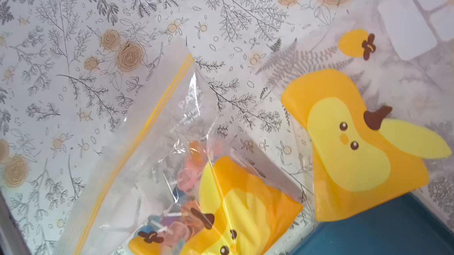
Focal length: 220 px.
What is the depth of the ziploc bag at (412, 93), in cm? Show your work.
True size: about 18.6 cm
Edge pixels: (376, 3), (445, 174)
Size in pixels = sqrt((445 - 376)^2 + (174 - 3)^2) = 184 px
Distance from the camera = focal length * true size / size in pixels = 220 * 18.6 / 184 = 22.2 cm
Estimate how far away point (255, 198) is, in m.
0.192
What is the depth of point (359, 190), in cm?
19.9
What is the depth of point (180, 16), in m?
0.291
